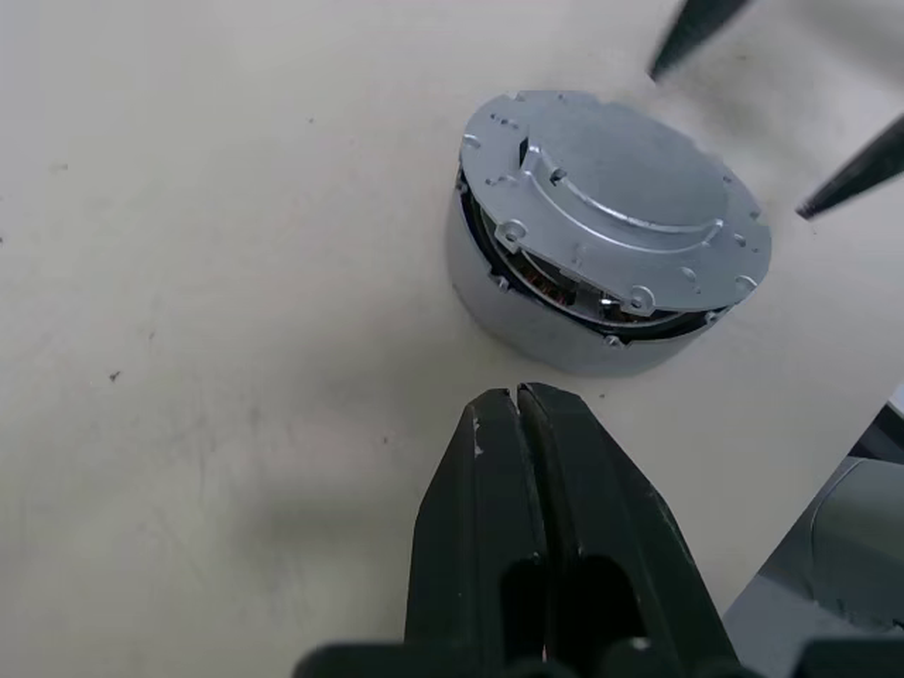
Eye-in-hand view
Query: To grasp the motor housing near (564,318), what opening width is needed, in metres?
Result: 0.077 metres.
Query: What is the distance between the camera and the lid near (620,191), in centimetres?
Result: 13.7 centimetres.
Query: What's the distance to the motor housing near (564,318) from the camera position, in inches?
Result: 5.6 inches.
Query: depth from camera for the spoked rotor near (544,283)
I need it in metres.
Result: 0.141 metres.
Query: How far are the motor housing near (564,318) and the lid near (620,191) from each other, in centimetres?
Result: 3.4 centimetres.
